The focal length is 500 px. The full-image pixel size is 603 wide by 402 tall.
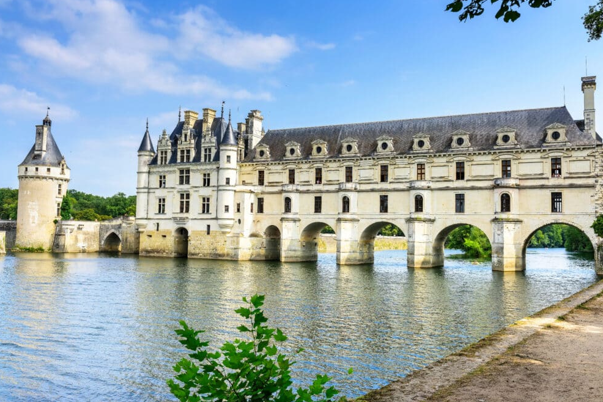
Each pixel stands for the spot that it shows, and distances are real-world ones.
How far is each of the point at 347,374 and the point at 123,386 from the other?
522 cm

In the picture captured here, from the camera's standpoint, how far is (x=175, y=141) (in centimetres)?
5729

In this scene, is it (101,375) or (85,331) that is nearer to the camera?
(101,375)

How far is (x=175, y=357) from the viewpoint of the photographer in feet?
45.6

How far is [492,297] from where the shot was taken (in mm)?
25473

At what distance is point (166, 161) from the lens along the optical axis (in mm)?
56036

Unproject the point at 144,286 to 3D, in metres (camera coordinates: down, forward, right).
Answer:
(4.91, 28.94, -9.10)

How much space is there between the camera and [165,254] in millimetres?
54559

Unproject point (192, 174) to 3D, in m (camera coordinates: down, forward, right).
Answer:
(-2.90, 53.97, -11.69)

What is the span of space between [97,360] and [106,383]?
6.41 feet

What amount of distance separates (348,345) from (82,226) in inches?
2169

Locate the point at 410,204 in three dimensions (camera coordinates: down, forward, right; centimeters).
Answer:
(32, 4346, 945)

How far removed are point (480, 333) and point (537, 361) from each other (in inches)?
313

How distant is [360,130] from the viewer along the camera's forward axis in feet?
161

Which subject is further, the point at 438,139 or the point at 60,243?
the point at 60,243

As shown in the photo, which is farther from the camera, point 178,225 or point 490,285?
point 178,225

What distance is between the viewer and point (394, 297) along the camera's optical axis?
25.4 metres

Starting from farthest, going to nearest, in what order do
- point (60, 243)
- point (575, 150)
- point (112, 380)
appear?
point (60, 243) → point (575, 150) → point (112, 380)

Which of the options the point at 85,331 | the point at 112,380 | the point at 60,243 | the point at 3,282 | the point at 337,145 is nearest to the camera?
the point at 112,380

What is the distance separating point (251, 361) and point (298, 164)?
145ft

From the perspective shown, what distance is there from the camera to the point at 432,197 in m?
43.0

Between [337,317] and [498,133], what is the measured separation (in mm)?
27936

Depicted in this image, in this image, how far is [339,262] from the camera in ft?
147
